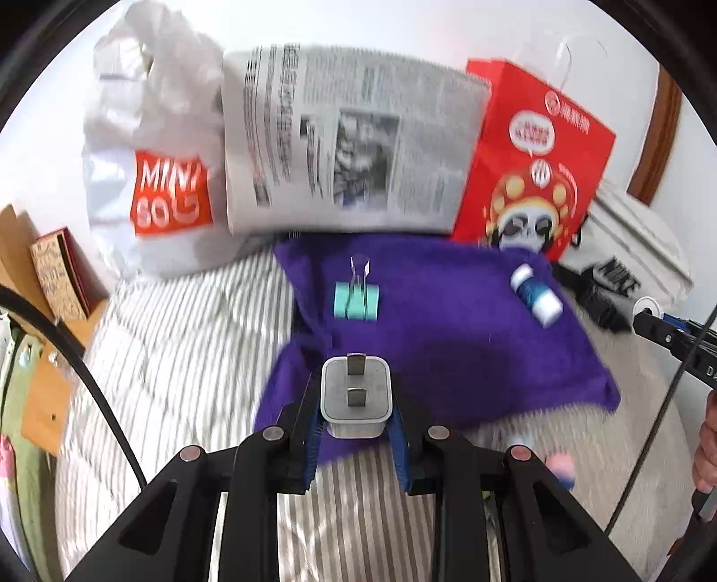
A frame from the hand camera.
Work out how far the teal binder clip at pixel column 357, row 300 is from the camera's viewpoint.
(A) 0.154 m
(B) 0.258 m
(B) 0.258 m
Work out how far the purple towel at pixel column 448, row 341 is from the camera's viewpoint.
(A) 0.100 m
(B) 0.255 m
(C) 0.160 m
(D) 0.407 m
(B) 0.255 m
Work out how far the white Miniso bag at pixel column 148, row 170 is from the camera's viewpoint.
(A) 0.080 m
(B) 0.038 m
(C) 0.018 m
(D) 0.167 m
(D) 0.167 m
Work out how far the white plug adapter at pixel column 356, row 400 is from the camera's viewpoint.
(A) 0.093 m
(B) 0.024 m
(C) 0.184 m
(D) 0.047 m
(A) 0.093 m
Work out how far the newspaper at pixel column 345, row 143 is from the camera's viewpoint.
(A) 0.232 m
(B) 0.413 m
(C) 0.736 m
(A) 0.232 m
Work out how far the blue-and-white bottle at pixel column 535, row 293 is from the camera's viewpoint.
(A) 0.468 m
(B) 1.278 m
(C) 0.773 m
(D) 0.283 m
(D) 0.283 m
